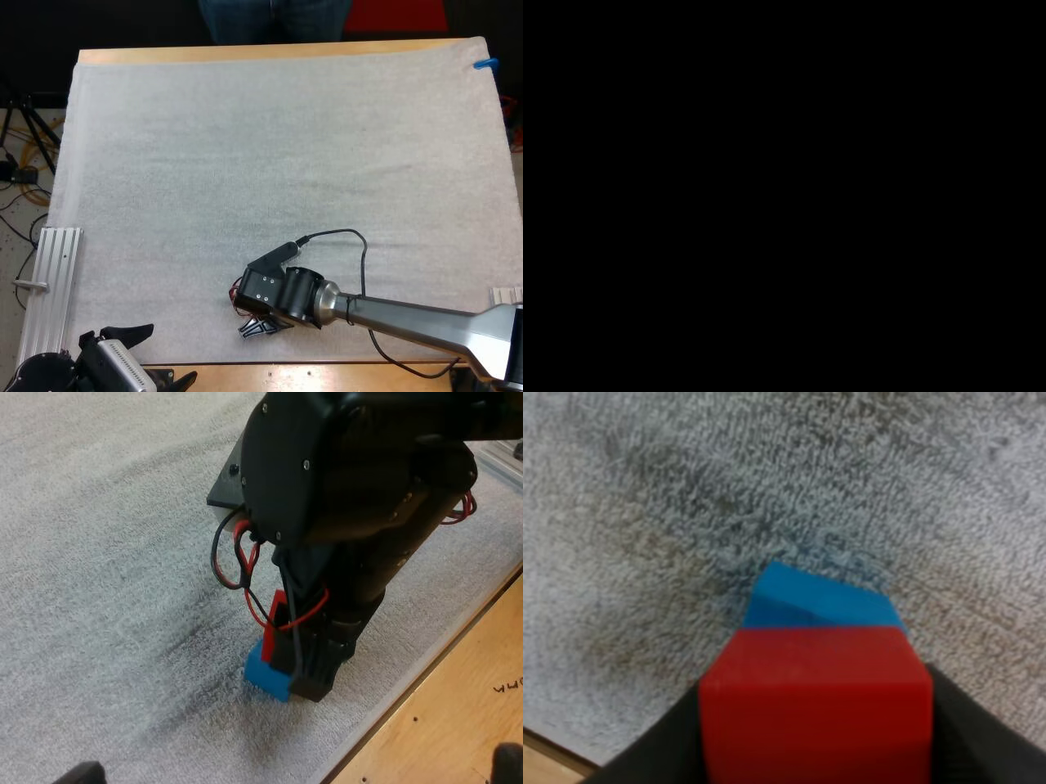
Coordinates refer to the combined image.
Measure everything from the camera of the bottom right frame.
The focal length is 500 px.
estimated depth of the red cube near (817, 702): 3.5 in.
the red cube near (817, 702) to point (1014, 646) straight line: 3.7 in.
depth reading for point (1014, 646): 6.2 in.
